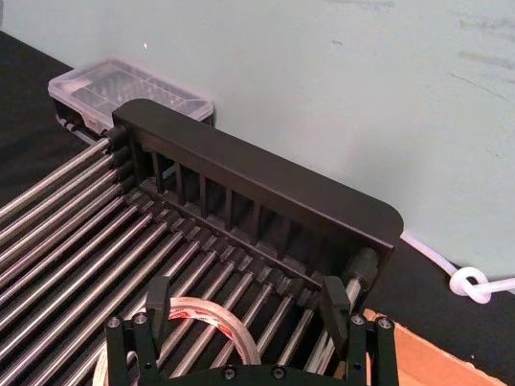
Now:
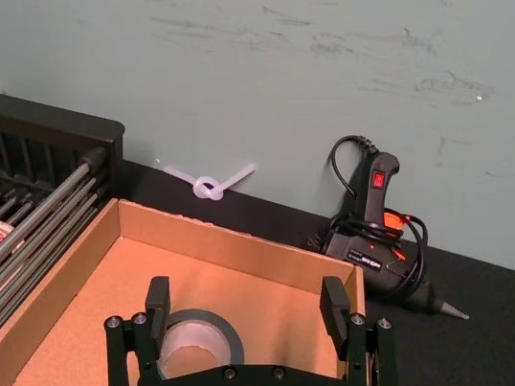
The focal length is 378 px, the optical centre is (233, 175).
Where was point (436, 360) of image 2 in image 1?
out of view
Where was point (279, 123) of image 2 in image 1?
out of view
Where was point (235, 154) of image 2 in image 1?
out of view
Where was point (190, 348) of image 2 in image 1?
out of view
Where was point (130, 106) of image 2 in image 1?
[377, 154]
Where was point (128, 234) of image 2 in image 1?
hidden
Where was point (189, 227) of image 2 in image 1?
[479, 382]
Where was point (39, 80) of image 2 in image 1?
[259, 101]
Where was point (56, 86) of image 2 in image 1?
[280, 111]
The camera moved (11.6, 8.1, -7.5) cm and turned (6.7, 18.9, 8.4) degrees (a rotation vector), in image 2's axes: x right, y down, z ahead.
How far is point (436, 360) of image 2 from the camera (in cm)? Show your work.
Match in image 1: out of view, so can't triangulate
Depth by eye ≈ 26.8 cm
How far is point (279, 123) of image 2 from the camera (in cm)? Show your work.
Match in image 1: out of view, so can't triangulate
Depth by eye ≈ 34.6 cm
